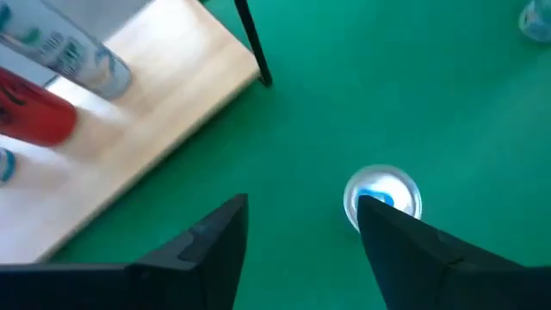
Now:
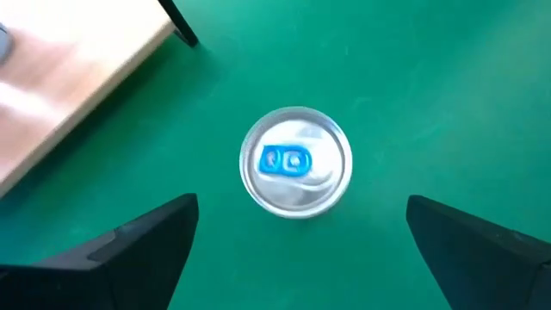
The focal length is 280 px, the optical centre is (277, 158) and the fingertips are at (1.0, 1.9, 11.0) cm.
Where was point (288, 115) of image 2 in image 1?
[377, 171]
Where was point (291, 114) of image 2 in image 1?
[377, 170]
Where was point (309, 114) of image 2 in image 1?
[390, 171]
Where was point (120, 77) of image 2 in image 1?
[213, 111]
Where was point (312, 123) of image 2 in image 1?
[394, 178]
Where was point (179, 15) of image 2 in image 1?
[263, 59]
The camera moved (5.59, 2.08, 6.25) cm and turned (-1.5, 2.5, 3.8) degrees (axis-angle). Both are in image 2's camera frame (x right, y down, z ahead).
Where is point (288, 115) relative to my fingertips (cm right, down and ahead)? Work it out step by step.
In image 1: (377, 171)
Lens distortion: small
Corrected for the turn = (377, 171) rotated by (1.5, -2.5, -3.8) degrees = (364, 157)
Disparity in x = 364 - 288 = 76 px
Pixels from centre = 364 - 277 = 87 px
Depth = (focal length · move right - pixels from centre · move ahead) / disparity = (280 · 5.59 - 87 · 6.25) / 76 = (1565.2 - 543.75) / 76 = 1021.45 / 76 = 13.4 cm
Right of the camera = (x - centre x) · depth / focal length = (288 - 277) · 13.4 / 280 = 0.5 cm
Down from the camera = (y - centre y) · depth / focal length = (115 - 158) · 13.4 / 280 = -2.1 cm
Offset = (right, down, depth) - fingertips = (0.5, -2.1, 13.4) - (1.0, 1.9, 11.0) = (-0.5, -4.0, 2.4) cm
Between the fingers? no
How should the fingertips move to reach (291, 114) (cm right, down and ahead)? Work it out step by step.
In image 1: (377, 170)
Lens distortion: small
Corrected for the turn = (377, 170) rotated by (1.5, -2.5, -3.8) degrees = (364, 156)
Disparity in x = 364 - 291 = 73 px
Pixels from centre = 364 - 277 = 87 px
Depth = (focal length · move right - pixels from centre · move ahead) / disparity = (280 · 5.59 - 87 · 6.25) / 73 = (1565.2 - 543.75) / 73 = 1021.45 / 73 = 14.0 cm
Right of the camera = (x - centre x) · depth / focal length = (291 - 277) · 14.0 / 280 = 0.7 cm
Down from the camera = (y - centre y) · depth / focal length = (114 - 158) · 14.0 / 280 = -2.2 cm
Offset = (right, down, depth) - fingertips = (0.7, -2.2, 14.0) - (1.0, 1.9, 11.0) = (-0.3, -4.1, 3.0) cm
Between the fingers? no
